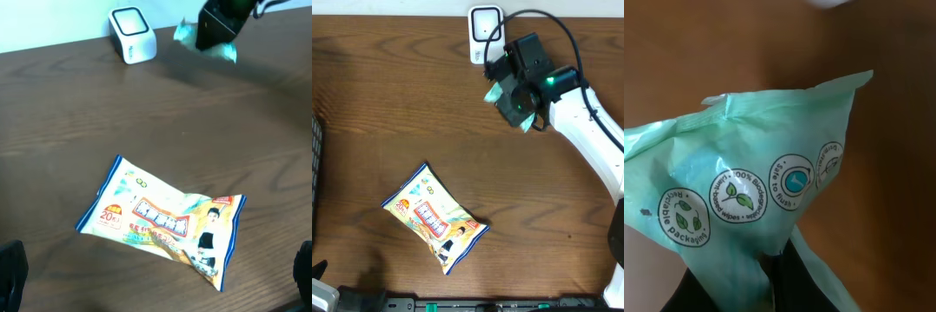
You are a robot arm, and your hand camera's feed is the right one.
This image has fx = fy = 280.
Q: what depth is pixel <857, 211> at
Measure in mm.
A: ~252 millimeters
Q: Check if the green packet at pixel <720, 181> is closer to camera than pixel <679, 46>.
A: Yes
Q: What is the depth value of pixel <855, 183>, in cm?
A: ~25.1 centimeters
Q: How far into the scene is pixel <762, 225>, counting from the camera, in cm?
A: ~6.6 centimeters
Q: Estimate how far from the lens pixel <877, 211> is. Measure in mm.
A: ~258 millimeters
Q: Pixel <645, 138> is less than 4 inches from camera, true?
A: Yes
